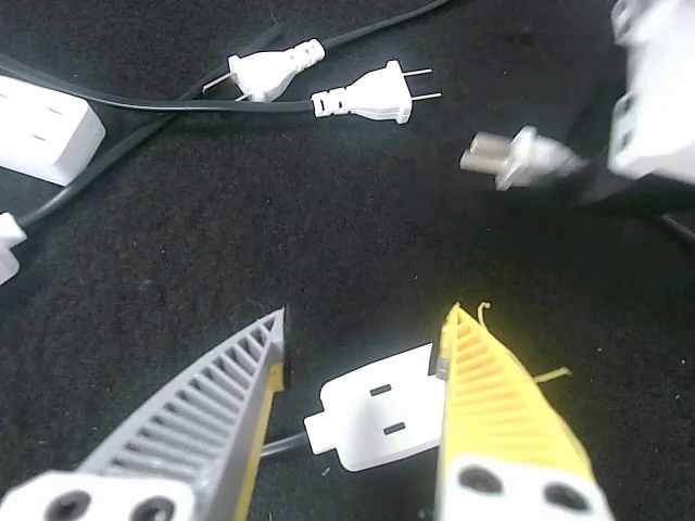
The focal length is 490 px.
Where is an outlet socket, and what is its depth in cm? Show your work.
Position in the image: (375, 418)
Opposite edges: (362, 367), (393, 461)
Apparent span = √((393 - 362)² + (461 - 367)²) = 99 px
Real span ≈ 2.8 cm
Depth = focal length × real span / apparent span = 490 × 2.8 / 99 = 13.9 cm
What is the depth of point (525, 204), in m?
0.194
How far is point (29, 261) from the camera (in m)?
0.175
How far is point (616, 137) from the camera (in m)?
0.127
